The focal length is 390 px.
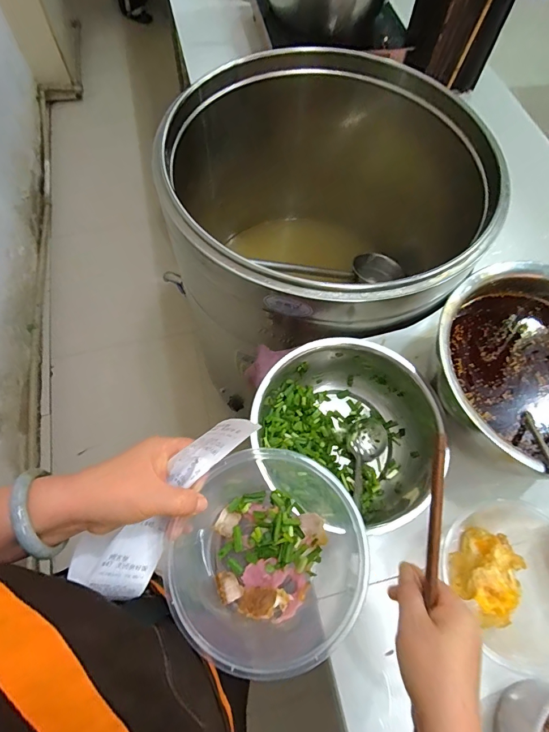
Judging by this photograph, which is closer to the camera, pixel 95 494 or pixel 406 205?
pixel 95 494

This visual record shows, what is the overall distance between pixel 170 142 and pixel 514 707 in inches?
38.86

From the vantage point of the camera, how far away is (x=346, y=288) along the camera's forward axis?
578 millimetres

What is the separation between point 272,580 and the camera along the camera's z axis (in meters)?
0.397

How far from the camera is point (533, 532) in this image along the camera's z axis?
0.542 m

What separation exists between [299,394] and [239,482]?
0.609 feet

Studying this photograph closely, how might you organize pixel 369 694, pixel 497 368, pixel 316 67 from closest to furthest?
pixel 369 694, pixel 497 368, pixel 316 67

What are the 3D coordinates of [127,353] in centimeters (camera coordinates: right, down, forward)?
(-58.5, -5.1, 153.2)

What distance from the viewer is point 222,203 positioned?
102.6 centimetres

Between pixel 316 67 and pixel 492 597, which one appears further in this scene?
pixel 316 67

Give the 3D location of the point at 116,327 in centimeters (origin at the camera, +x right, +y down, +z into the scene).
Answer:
(-64.4, -15.8, 157.3)

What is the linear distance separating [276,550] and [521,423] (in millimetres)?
361

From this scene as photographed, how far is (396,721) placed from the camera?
453 mm

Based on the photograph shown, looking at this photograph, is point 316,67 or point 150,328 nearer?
point 316,67

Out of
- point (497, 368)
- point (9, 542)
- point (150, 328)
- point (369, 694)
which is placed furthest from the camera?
point (150, 328)

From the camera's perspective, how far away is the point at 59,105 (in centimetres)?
217.8

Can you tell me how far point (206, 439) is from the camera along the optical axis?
0.323m

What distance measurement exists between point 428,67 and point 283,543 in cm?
112.9

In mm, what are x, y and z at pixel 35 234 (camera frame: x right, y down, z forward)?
(-994, -547, 1600)

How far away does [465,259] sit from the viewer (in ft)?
2.002

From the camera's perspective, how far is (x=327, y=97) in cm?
89.6

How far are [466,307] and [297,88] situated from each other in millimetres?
666

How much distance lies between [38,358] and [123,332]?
313 millimetres
